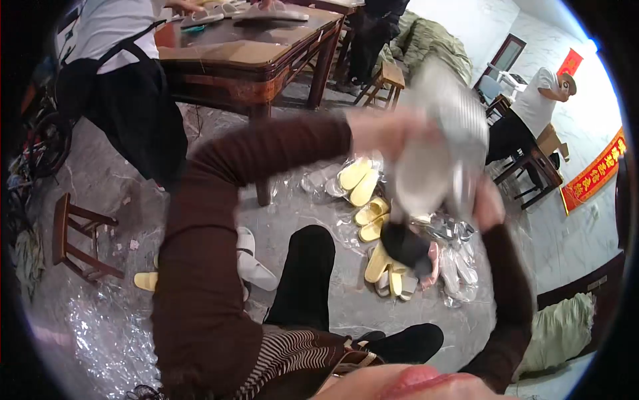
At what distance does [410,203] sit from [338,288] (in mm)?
830

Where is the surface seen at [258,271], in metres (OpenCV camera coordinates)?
(-0.271, 0.307, 0.849)

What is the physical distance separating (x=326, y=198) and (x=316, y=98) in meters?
0.869

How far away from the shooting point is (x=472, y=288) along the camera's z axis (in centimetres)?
99.3

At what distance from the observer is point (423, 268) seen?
1.545ft

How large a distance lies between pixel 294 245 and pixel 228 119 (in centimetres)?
142.0

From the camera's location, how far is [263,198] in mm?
1051

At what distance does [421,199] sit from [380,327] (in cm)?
94.1

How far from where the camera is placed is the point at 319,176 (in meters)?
1.154

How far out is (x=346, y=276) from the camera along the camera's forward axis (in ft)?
3.314

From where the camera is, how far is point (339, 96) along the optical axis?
5.808 feet

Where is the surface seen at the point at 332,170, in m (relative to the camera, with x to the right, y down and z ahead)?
(0.073, -0.191, 1.184)

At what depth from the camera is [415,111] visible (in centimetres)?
24.1

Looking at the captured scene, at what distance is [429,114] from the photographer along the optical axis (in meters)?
0.245

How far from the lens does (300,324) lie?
0.441 meters

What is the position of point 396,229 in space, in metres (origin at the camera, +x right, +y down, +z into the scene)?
(0.165, 0.057, 0.418)
